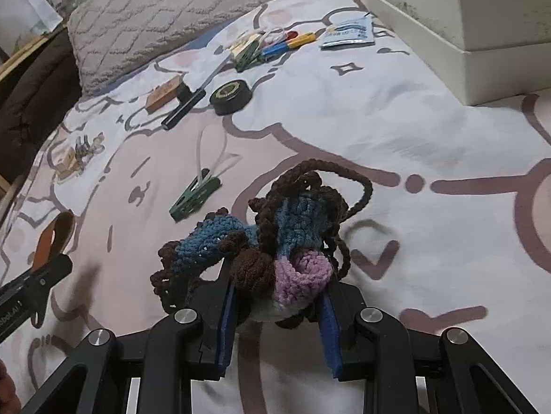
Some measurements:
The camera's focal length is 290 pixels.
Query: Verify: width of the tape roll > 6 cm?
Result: No.
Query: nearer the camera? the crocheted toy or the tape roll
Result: crocheted toy
